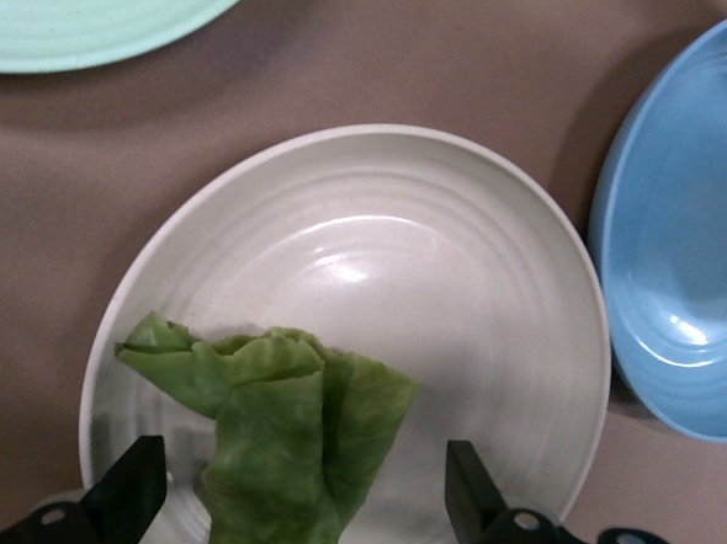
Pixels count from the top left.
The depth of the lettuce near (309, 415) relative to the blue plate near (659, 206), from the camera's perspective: closer.
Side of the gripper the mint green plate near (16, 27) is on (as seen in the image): left
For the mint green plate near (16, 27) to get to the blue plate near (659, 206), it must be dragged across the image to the right.
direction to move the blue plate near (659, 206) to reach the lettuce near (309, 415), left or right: left
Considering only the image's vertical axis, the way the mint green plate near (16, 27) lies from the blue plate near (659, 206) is up.
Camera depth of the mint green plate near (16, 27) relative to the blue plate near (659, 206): closer.
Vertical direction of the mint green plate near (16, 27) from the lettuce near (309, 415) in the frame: up
